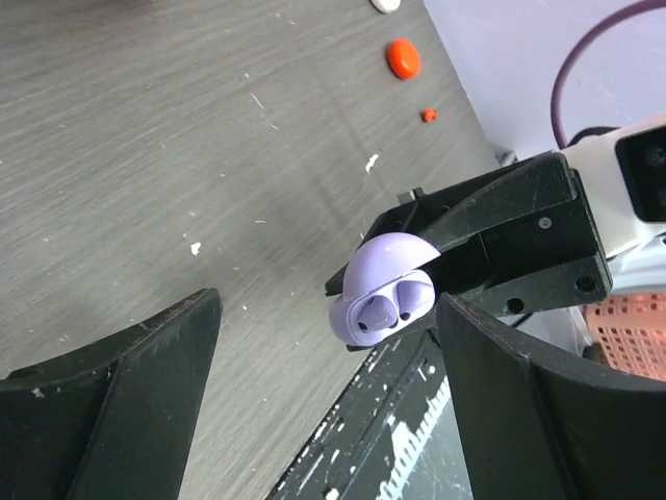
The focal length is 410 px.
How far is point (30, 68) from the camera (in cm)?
26.2
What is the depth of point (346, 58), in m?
0.465
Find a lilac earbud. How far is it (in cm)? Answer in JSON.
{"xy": [378, 317], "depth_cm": 15.8}
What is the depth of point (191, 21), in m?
0.343
